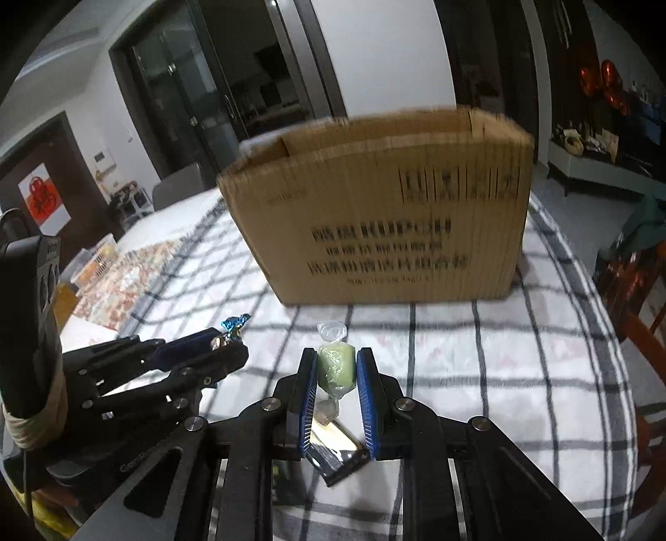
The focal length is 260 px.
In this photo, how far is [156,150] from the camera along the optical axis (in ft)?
4.85

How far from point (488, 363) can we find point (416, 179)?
0.15 m

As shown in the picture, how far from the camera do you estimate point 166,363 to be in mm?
134

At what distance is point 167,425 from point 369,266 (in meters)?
0.18

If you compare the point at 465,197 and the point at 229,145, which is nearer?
the point at 465,197

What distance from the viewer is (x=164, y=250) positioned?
532mm

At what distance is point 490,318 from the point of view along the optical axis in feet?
0.66

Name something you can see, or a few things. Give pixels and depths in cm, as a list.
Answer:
- dark packet (333,454): 15.4 cm

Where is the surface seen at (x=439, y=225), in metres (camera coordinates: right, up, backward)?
(0.072, 0.043, -0.166)

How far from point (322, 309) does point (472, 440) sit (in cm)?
21.2

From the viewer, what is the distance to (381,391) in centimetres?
8.8

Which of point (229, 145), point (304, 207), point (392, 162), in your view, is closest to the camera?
point (392, 162)

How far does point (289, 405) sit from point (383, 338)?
0.15 meters

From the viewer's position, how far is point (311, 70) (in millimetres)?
1065

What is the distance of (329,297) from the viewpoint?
0.25 meters

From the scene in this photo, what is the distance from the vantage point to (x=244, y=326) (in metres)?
0.28

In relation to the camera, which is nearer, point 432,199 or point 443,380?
point 432,199

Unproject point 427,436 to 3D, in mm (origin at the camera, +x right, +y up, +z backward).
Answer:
(26, -44, -63)
